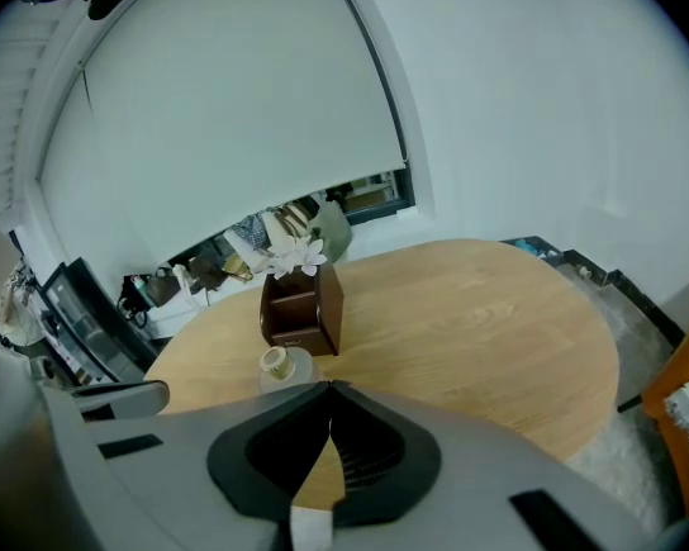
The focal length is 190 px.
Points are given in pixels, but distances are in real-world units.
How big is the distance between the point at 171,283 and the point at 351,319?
1.507 m

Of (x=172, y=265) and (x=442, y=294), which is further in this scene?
(x=172, y=265)

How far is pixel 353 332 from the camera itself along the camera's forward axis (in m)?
0.308

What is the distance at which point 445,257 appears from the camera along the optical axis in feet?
1.345

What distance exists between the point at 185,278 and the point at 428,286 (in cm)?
130.2

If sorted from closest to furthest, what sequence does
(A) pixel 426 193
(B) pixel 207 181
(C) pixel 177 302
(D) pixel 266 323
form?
1. (D) pixel 266 323
2. (A) pixel 426 193
3. (B) pixel 207 181
4. (C) pixel 177 302

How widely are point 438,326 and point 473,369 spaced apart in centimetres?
8.2

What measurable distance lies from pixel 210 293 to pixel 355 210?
0.958 m

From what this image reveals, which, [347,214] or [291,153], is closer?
[291,153]

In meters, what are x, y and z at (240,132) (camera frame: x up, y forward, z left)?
(0.681, 0.709, 0.478)

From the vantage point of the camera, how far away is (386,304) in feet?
1.115

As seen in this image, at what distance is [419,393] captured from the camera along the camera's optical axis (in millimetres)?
199

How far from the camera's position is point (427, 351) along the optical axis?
242mm

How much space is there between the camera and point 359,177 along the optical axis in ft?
2.753

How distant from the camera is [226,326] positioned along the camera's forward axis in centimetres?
43.1

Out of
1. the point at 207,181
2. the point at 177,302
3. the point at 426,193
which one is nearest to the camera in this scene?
the point at 426,193

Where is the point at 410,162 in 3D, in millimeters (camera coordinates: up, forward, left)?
(510, 783, -304)

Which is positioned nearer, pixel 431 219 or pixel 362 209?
pixel 431 219

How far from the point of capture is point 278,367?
0.552ft

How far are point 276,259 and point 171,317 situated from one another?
1407 millimetres

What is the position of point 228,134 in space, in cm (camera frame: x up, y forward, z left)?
(68.2, 70.9, 54.1)

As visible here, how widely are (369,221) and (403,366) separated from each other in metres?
0.897

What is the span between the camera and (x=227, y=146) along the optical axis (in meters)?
0.736
